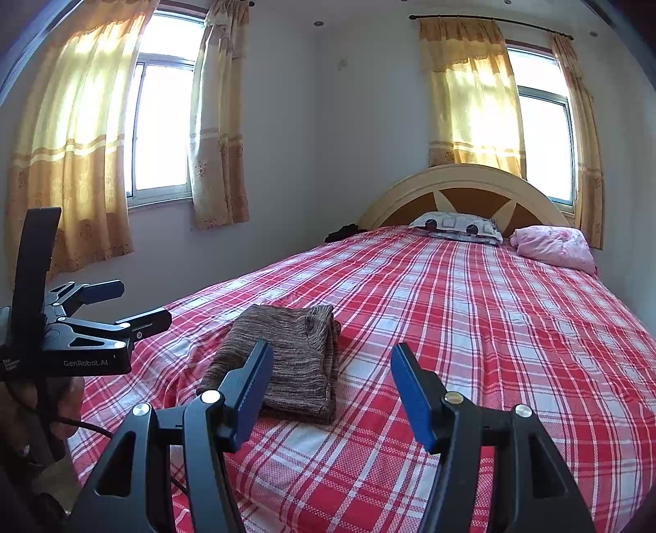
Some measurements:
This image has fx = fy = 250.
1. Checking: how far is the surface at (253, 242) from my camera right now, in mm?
1814 mm from the camera.
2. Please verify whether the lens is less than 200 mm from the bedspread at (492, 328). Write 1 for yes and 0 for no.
0
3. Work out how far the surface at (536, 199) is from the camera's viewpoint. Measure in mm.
About 1302 mm.
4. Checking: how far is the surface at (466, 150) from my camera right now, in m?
1.524 m.
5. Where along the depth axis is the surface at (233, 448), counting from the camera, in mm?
The camera is 65 mm from the surface at (233, 448).
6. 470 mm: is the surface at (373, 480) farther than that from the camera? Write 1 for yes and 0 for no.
0
